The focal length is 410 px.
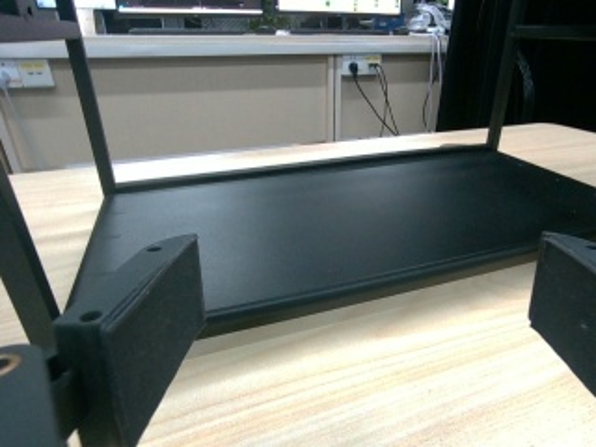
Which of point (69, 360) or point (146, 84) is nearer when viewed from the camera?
point (69, 360)

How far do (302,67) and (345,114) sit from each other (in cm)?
25.7

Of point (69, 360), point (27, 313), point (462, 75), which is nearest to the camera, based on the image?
point (69, 360)

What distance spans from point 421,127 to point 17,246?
181.6 centimetres

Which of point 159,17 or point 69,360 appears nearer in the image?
point 69,360

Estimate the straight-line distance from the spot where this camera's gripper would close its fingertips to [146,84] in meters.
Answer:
1.47

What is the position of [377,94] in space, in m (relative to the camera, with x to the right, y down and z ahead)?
(0.330, -0.535, 1.650)

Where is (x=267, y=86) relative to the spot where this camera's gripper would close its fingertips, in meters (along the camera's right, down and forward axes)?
(-0.130, -0.514, 1.401)

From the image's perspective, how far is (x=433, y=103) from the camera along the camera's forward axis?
1.73 meters

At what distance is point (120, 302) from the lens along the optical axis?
70 millimetres

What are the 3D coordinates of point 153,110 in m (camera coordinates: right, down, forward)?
(-0.493, -0.389, 1.444)

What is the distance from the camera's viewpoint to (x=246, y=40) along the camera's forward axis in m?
1.44

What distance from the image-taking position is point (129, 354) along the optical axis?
2.73 inches

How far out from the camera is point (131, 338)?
7.0 cm

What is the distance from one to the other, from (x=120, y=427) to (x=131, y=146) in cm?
154.3

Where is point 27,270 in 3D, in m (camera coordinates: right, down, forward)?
(-0.092, 0.016, 0.146)

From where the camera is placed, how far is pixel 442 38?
1.58 metres

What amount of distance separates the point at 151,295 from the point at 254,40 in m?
1.52

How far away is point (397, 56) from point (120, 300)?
68.45 inches

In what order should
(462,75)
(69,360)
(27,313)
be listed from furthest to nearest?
(462,75) > (27,313) > (69,360)

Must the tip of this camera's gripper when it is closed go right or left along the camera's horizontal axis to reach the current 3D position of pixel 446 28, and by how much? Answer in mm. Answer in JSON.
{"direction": "right", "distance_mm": 605}

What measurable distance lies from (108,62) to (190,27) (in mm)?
478

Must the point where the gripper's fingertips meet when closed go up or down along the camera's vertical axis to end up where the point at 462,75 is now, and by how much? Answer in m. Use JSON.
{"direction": "up", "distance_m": 0.492}

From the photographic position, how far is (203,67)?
1.42m

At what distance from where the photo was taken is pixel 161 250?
0.301 ft

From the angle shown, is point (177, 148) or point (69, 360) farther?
point (177, 148)

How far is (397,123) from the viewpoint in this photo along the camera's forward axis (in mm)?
1738
